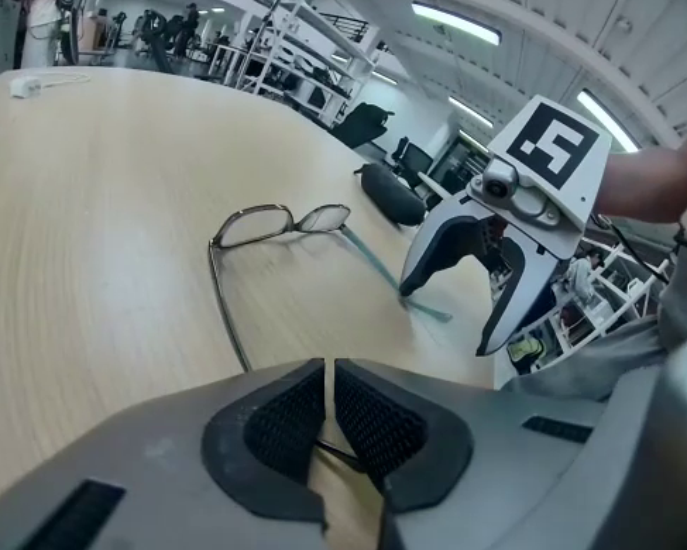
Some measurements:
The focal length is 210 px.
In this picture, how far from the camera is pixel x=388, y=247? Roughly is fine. ~28 centimeters
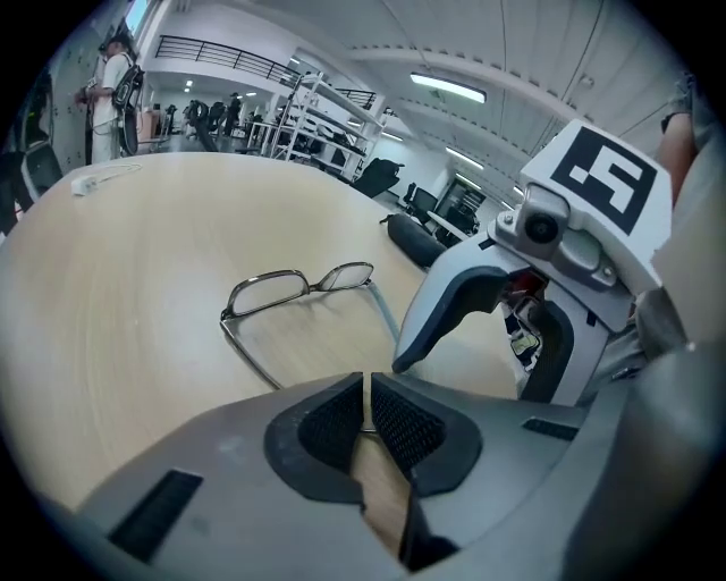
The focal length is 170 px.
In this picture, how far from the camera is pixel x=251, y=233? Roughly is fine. ~18 centimeters
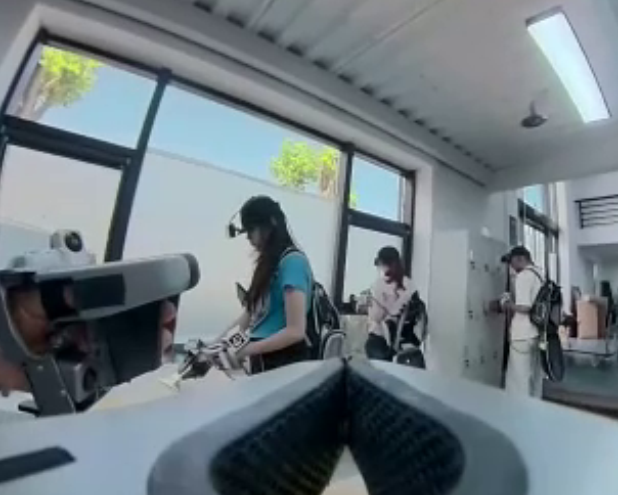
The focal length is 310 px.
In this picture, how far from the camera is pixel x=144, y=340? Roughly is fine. ~24 centimeters
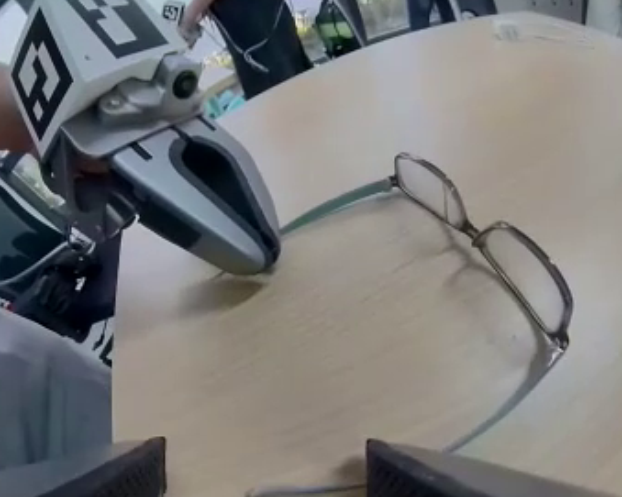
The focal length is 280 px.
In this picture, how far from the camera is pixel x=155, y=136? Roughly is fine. ~15 centimeters
